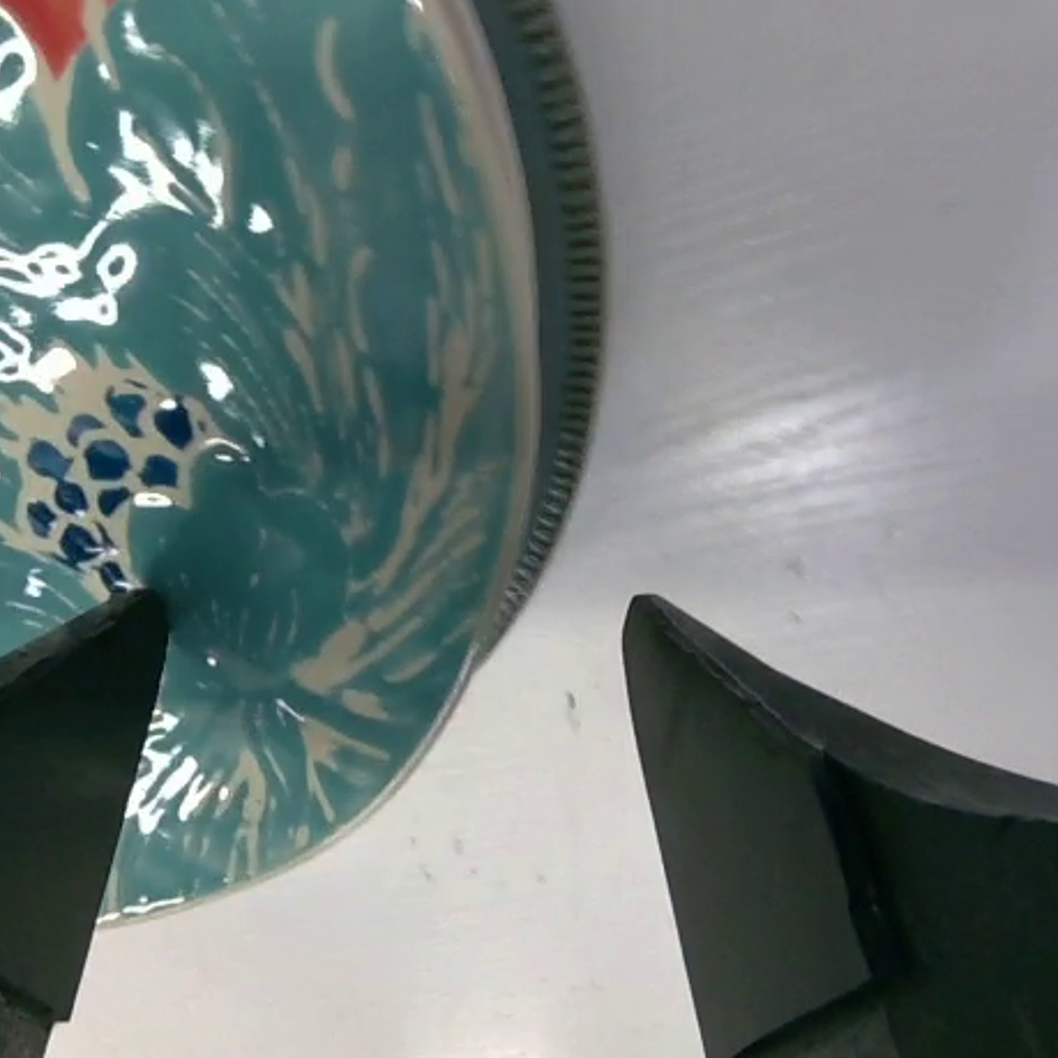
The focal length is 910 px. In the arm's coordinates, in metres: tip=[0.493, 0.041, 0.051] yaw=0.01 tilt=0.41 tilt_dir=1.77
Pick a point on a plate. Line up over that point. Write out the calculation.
Plate: pixel (95, 275)
Spot straight below the gripper: (390, 614)
Gap right in the picture ≈ -0.038 m
Gap up in the picture ≈ 0.056 m
Picture right, in the arm's axes = (cos(yaw), sin(yaw)) = (cos(0.01), sin(0.01)) = (1.000, 0.010)
Picture up, in the arm's axes = (-sin(yaw), cos(yaw)) = (-0.010, 1.000)
Move = gap right × picture right + gap up × picture up = -0.038 × (1.000, 0.010) + 0.056 × (-0.010, 1.000) = (-0.039, 0.056) m
Target = tip + move = (0.493, 0.041) + (-0.039, 0.056) = (0.454, 0.097) m
Length of the move = √((-0.039)² + 0.056²) = 0.068 m
Lined up already (within 0.02 m)? 0.068 ≥ 0.02, so no
